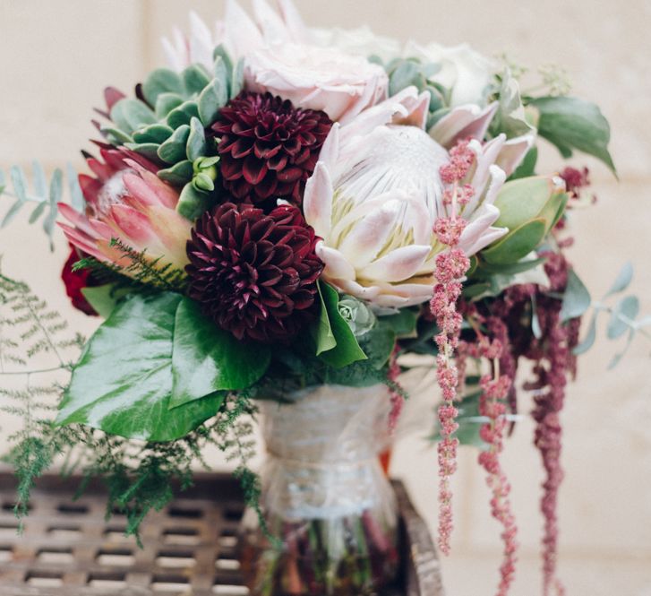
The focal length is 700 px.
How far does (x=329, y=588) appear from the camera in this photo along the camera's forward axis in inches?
22.7

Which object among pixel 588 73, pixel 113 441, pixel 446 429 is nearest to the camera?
pixel 446 429

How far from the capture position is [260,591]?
0.57 m

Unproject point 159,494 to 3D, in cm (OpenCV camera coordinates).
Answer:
(-11, 13, 47)

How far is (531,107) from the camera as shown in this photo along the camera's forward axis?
1.77 feet

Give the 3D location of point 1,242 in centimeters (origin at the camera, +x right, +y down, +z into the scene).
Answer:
(-47, -8, 102)

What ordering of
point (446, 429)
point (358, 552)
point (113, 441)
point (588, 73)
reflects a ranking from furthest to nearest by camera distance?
point (588, 73) > point (358, 552) > point (113, 441) > point (446, 429)

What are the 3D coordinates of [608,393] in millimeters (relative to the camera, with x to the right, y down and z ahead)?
(411, 138, 1019)

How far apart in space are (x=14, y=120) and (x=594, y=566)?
108cm

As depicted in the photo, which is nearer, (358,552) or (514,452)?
(358,552)

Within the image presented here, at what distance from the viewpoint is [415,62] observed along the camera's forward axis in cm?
51

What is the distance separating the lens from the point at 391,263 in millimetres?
406

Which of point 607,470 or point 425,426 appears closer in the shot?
point 425,426

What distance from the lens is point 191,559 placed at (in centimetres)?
62

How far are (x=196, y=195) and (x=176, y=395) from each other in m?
0.12

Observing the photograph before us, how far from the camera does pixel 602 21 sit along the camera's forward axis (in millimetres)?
940

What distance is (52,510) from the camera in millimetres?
680

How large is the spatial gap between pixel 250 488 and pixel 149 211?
209mm

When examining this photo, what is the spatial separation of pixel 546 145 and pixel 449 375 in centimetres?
69

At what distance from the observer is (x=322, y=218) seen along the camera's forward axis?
41 centimetres

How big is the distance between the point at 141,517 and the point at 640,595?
2.90 ft

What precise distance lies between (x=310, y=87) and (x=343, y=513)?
35 cm
